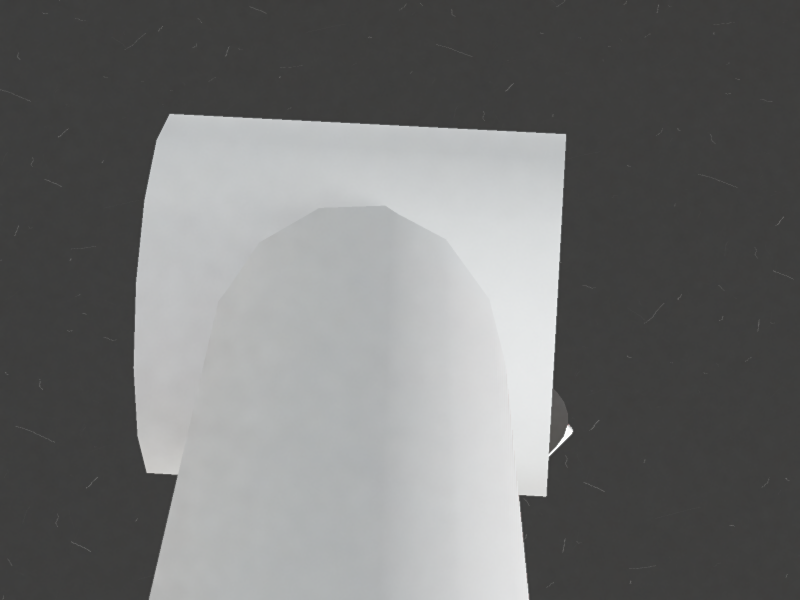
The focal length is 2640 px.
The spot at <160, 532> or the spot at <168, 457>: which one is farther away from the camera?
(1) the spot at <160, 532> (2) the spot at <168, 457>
1
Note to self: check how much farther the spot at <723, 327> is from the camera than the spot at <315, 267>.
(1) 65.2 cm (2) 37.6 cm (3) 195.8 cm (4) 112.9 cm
3
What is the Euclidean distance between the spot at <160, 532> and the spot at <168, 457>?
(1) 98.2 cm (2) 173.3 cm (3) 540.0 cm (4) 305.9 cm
2
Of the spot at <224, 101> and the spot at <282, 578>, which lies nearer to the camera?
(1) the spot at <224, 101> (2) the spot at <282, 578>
2
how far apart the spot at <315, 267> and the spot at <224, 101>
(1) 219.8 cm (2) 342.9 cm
1
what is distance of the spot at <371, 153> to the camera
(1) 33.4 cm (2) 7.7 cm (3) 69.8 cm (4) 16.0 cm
3
